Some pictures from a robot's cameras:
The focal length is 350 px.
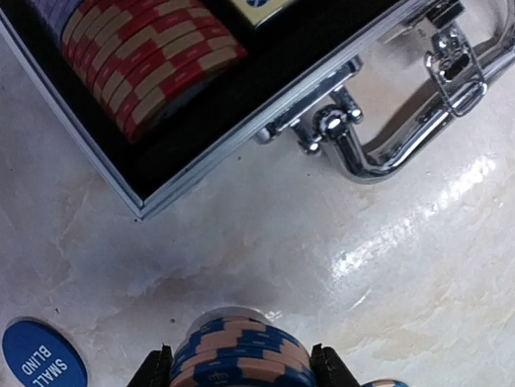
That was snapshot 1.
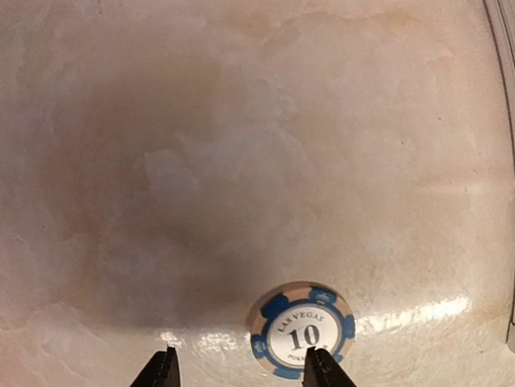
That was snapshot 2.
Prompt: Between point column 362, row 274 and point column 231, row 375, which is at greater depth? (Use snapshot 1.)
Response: point column 362, row 274

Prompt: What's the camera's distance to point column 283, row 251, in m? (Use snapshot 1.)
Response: 0.124

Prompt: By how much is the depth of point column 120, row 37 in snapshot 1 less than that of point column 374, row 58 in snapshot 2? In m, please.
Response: 0.045

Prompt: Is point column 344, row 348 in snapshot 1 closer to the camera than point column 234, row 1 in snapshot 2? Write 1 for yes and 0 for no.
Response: 0

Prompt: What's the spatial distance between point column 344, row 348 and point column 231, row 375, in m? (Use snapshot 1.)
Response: 0.077

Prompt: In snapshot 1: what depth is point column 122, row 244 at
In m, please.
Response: 0.124

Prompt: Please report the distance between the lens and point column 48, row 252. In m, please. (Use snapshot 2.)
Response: 0.117

